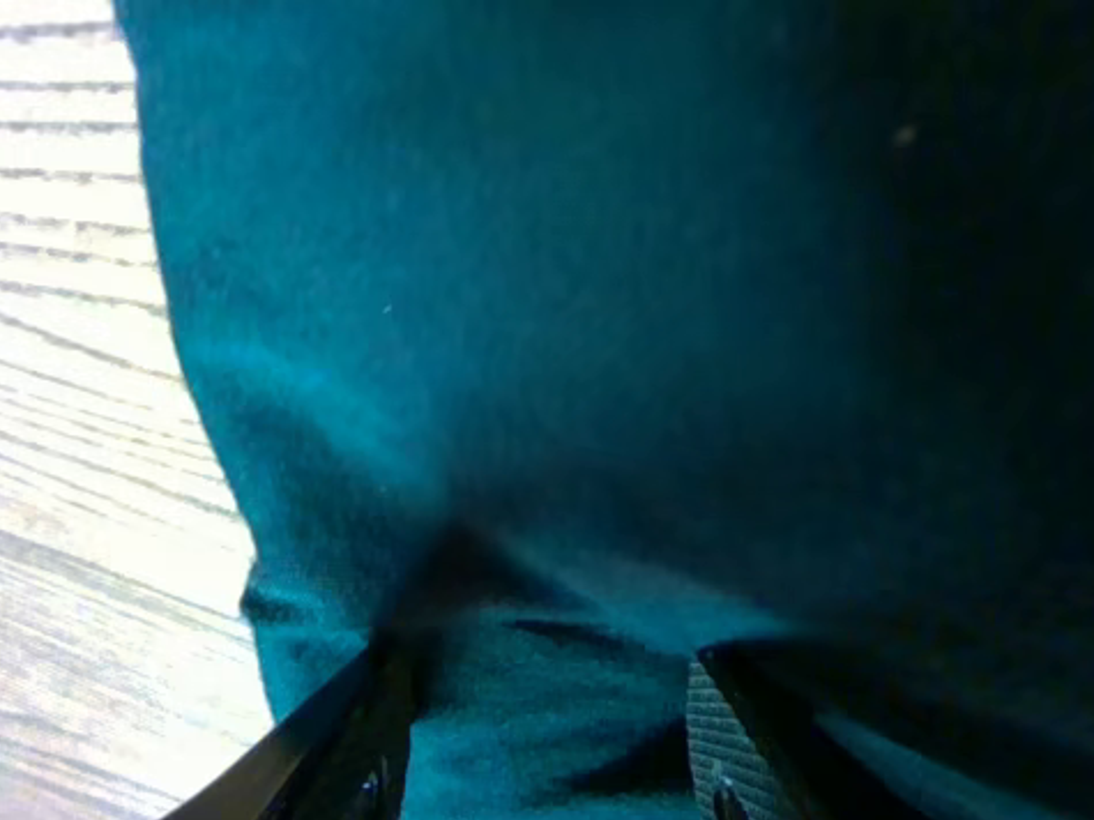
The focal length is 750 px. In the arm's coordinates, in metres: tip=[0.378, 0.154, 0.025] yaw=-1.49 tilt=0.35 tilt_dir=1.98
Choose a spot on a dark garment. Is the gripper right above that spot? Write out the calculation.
Dark garment: at (728, 312)
Spot straight below the gripper: (601, 554)
Offset right in the picture ≈ 0.013 m
Offset up in the picture ≈ 0.041 m
Picture right, in the arm's axes = (cos(yaw), sin(yaw)) = (cos(-1.49), sin(-1.49)) = (0.081, -0.997)
Picture up, in the arm's axes = (-sin(yaw), cos(yaw)) = (0.997, 0.081)
Move = offset right × picture right + offset up × picture up = 0.013 × (0.081, -0.997) + 0.041 × (0.997, 0.081) = (0.042, -0.010) m
New position = tip + move = (0.378, 0.154) + (0.042, -0.010) = (0.420, 0.144) m
Distance to move = √(0.042² + (-0.010)²) = 0.043 m
Lined up (within 0.02 m)? 0.043 ≥ 0.02, so no
